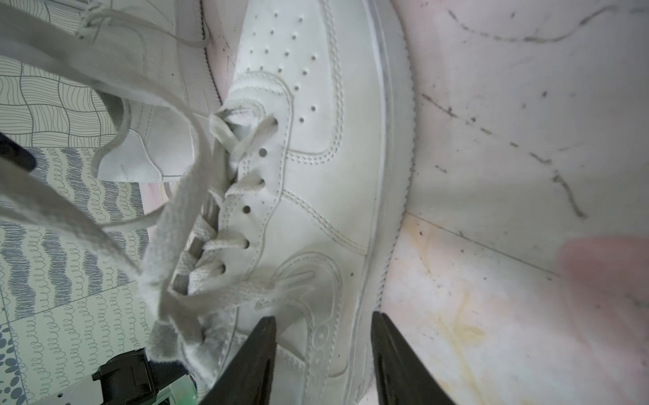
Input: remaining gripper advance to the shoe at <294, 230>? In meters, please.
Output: Depth-wise, along the approach, the shoe at <294, 230> lies in front of the fingers by 0.021 meters.
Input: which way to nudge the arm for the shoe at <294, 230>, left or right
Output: To reach the shoe at <294, 230>, the hand has to go left.
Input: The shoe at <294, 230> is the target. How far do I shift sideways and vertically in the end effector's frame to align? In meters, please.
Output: The sideways and vertical offset from the gripper's axis to the shoe at <294, 230> is 0.013 meters to the left and 0.031 meters up.
